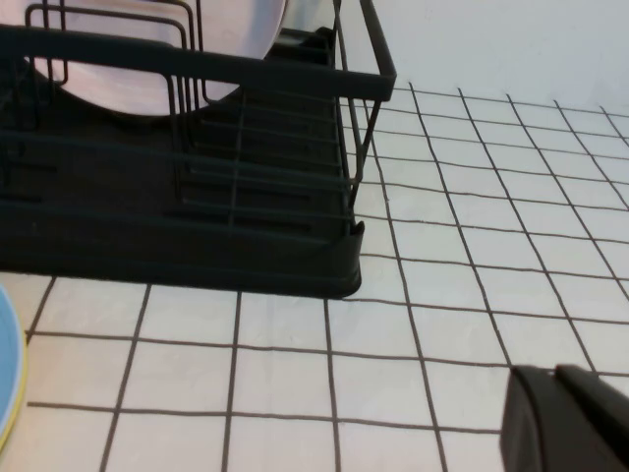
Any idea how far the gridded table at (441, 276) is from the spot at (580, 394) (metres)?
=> ~0.301 metres
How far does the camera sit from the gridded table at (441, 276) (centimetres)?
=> I'd say 39.7 centimetres.
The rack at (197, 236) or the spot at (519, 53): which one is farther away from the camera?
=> The spot at (519, 53).
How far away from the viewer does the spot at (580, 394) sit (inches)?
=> Somewhere near 3.9 inches.
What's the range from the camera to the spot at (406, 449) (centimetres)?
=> It's 30.1 centimetres away.
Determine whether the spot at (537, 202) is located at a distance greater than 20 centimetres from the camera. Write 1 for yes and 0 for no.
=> 1
